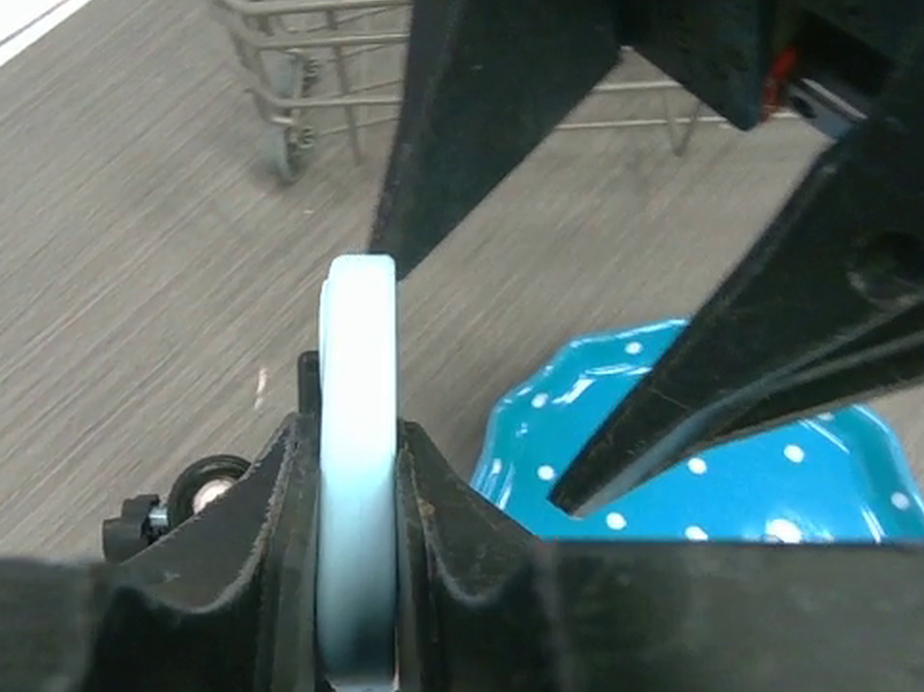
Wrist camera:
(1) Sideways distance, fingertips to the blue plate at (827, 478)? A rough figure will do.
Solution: That's 209 millimeters right.
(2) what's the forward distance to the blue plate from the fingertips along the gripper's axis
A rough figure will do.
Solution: It's 83 millimeters.
